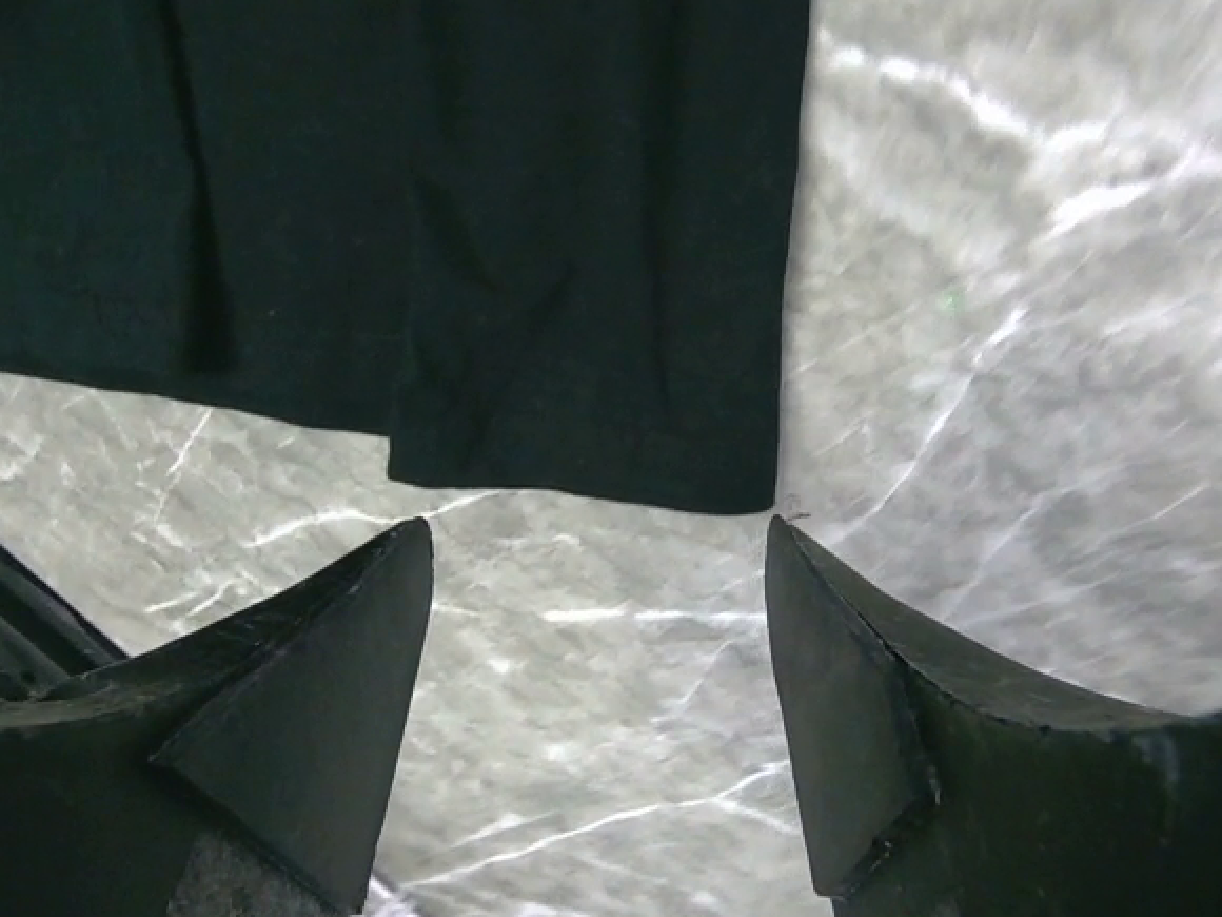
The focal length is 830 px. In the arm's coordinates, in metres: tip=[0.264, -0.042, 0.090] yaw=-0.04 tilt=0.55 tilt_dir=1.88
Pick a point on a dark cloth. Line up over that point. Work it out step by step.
Dark cloth: pixel (449, 194)
Spot straight below the gripper: (665, 408)
Error right in the picture ≈ -0.057 m
Error up in the picture ≈ 0.053 m
Picture right, in the arm's axes = (cos(yaw), sin(yaw)) = (cos(-0.04), sin(-0.04)) = (0.999, -0.040)
Picture up, in the arm's axes = (-sin(yaw), cos(yaw)) = (0.040, 0.999)
Move = error right · picture right + error up · picture up = -0.057 · (0.999, -0.040) + 0.053 · (0.040, 0.999) = (-0.055, 0.055) m
Target = tip + move = (0.264, -0.042) + (-0.055, 0.055) = (0.209, 0.013) m
Distance to move = √((-0.055)² + 0.055²) = 0.078 m
Lined up before moving (within 0.02 m)? 0.078 ≥ 0.02, so no
